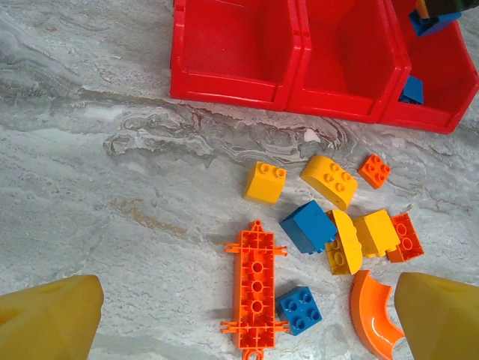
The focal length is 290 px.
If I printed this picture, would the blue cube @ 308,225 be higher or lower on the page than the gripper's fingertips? Higher.
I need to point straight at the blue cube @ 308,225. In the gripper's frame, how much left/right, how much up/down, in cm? 5.9 cm right / 8.6 cm down.
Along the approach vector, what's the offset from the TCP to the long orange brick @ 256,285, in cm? 12.5 cm.
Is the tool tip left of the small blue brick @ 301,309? Yes.
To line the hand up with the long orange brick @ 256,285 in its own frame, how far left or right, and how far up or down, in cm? 0.9 cm right / 12.3 cm down.
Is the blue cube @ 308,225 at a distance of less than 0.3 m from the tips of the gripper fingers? Yes.
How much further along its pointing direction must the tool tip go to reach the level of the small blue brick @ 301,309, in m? 0.118 m.
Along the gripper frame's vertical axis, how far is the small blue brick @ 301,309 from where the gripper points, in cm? 14.5 cm down.
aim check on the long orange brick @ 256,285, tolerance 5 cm No.
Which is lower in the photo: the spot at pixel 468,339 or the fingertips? The spot at pixel 468,339.
